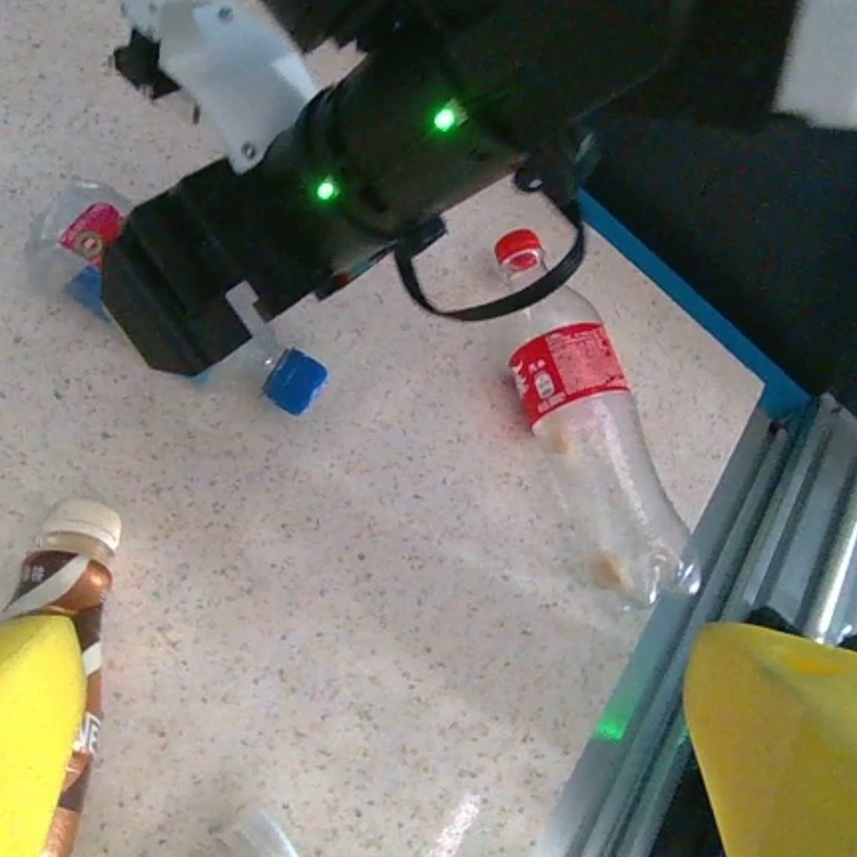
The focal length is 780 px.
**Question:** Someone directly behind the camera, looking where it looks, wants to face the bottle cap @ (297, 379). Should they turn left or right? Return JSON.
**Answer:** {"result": "left"}

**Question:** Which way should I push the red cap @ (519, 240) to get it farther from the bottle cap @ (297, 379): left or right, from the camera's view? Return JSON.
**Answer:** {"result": "right"}

